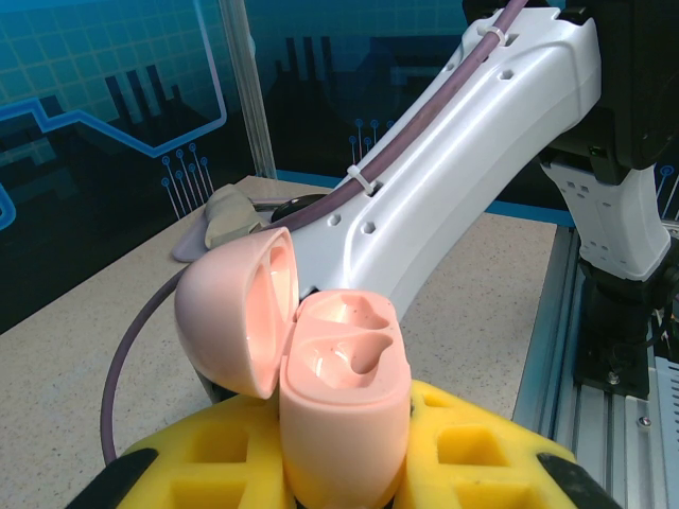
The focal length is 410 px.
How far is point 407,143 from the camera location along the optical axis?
184 millimetres

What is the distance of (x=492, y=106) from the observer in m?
0.18

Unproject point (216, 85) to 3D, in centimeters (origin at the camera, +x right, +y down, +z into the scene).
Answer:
(-26.7, -36.7, 89.5)

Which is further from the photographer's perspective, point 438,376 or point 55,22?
point 55,22

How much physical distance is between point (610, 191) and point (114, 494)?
32.4 centimetres

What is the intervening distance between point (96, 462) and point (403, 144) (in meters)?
0.47

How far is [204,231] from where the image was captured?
31.94 inches

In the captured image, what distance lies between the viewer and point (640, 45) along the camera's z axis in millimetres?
181

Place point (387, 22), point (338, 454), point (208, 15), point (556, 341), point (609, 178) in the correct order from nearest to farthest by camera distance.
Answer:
1. point (338, 454)
2. point (609, 178)
3. point (556, 341)
4. point (387, 22)
5. point (208, 15)

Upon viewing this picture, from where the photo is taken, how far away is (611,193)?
28.4cm

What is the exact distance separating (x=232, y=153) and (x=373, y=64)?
0.39 metres

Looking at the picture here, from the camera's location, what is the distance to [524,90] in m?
0.18

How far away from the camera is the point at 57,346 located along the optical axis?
58.6 centimetres

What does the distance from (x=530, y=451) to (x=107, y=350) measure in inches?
24.70

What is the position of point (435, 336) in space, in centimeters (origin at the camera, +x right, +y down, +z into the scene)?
(12.4, 10.7, 53.4)

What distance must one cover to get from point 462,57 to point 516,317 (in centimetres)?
42.6

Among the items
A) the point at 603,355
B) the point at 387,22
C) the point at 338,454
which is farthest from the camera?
the point at 387,22

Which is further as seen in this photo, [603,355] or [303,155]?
[303,155]

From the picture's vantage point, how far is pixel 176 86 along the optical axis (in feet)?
2.66

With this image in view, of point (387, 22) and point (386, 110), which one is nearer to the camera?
point (387, 22)

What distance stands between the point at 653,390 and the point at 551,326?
4.97 inches

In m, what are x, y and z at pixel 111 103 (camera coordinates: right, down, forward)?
(-0.393, -0.260, 0.707)

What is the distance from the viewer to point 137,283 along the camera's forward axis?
69.5cm
